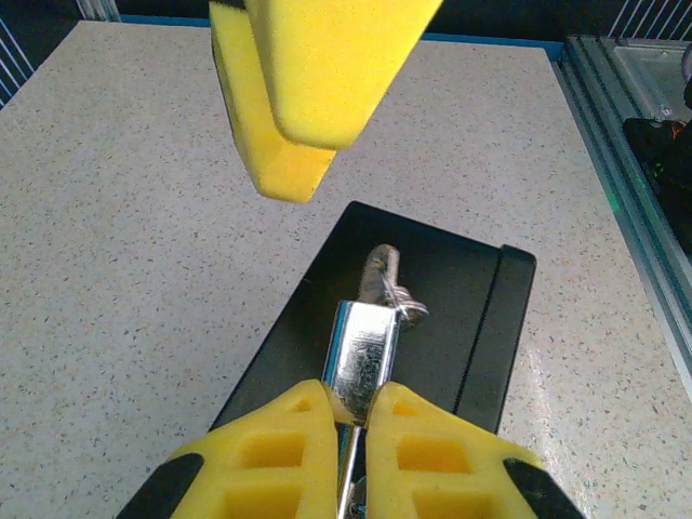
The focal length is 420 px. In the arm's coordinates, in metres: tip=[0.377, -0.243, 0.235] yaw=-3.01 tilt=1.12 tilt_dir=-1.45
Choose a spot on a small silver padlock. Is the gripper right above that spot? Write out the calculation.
Small silver padlock: pixel (362, 351)
Going straight down, the gripper lands at: (345, 518)
Gap right in the picture ≈ 0.002 m
Gap up in the picture ≈ 0.011 m
Picture right, in the arm's axes = (cos(yaw), sin(yaw)) = (cos(-3.01), sin(-3.01)) = (-0.991, -0.131)
Picture up, in the arm's axes = (-sin(yaw), cos(yaw)) = (0.131, -0.991)
Move = gap right × picture right + gap up × picture up = 0.002 × (-0.991, -0.131) + 0.011 × (0.131, -0.991) = (-0.001, -0.011) m
New position = tip + move = (0.377, -0.243) + (-0.001, -0.011) = (0.376, -0.254) m
Length of the move = √((-0.001)² + (-0.011)²) = 0.011 m
Lined up (within 0.02 m)? 0.011 < 0.02, so yes
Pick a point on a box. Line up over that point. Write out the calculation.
Box: pixel (465, 314)
Going straight down, the gripper lands at: (345, 518)
Gap right in the picture ≈ 0.045 m
Gap up in the picture ≈ 0.054 m
Picture right, in the arm's axes = (cos(yaw), sin(yaw)) = (cos(-3.01), sin(-3.01)) = (-0.991, -0.131)
Picture up, in the arm's axes = (-sin(yaw), cos(yaw)) = (0.131, -0.991)
Move = gap right × picture right + gap up × picture up = 0.045 × (-0.991, -0.131) + 0.054 × (0.131, -0.991) = (-0.038, -0.059) m
New position = tip + move = (0.377, -0.243) + (-0.038, -0.059) = (0.339, -0.302) m
Length of the move = √((-0.038)² + (-0.059)²) = 0.070 m
Lined up already (within 0.02 m)? 0.070 ≥ 0.02, so no
